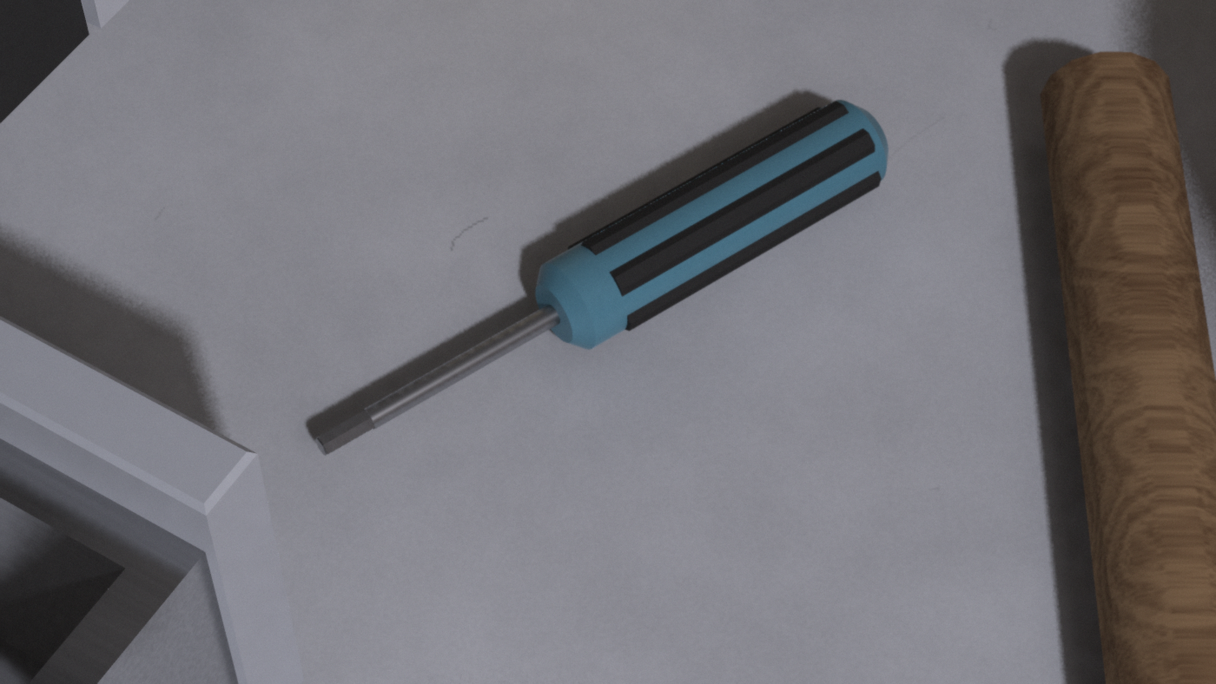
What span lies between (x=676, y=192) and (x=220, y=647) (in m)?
0.131

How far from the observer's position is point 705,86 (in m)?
0.486

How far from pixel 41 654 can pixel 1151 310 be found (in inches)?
7.73

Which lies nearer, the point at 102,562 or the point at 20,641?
the point at 102,562

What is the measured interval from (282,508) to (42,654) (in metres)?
0.054

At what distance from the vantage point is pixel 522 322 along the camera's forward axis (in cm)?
43.6

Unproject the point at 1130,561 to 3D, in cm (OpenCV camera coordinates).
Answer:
(8.5, 3.6, 39.5)

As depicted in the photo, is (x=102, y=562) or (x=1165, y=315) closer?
(x=102, y=562)

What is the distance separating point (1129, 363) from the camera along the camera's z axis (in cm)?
41.6

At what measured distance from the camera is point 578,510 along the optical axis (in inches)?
16.79

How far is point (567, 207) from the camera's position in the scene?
0.467 m

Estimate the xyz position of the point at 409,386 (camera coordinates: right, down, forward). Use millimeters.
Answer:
(-35, 8, 428)

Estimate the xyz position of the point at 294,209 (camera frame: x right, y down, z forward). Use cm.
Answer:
(-6.0, -2.5, 46.7)

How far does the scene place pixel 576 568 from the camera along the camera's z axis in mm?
420

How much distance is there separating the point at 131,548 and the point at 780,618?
0.121m

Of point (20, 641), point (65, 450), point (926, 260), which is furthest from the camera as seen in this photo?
point (926, 260)

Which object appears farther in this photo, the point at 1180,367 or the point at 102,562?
the point at 1180,367

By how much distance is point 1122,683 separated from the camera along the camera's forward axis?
386 mm

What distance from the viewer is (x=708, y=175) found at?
0.448 metres

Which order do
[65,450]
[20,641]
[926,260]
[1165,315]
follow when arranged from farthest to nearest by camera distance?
[926,260], [1165,315], [20,641], [65,450]

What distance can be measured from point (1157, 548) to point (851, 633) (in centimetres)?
5.4

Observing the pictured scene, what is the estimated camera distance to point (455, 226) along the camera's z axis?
1.523ft

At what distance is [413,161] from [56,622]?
13.4cm
